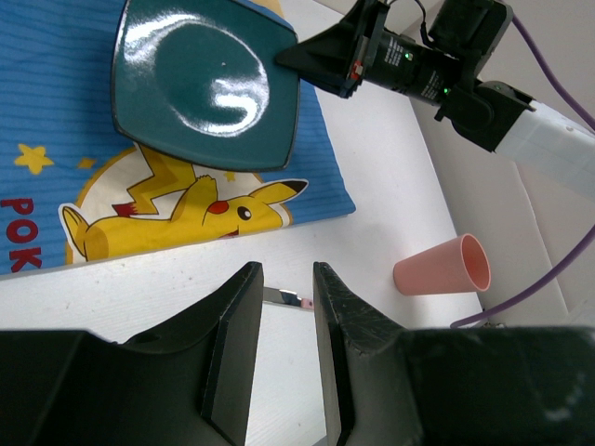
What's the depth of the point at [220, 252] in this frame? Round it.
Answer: About 16 in
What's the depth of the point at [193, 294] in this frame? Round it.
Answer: About 15 in
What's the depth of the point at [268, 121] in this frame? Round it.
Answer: About 15 in
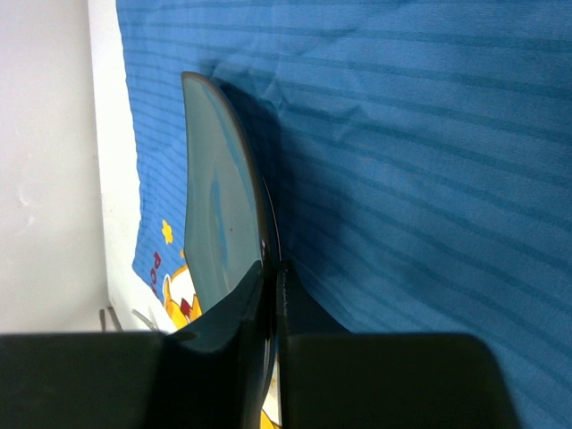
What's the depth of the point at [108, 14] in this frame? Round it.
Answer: About 17 in
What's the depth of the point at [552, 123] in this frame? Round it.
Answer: About 4 in
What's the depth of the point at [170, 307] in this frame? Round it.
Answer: About 16 in
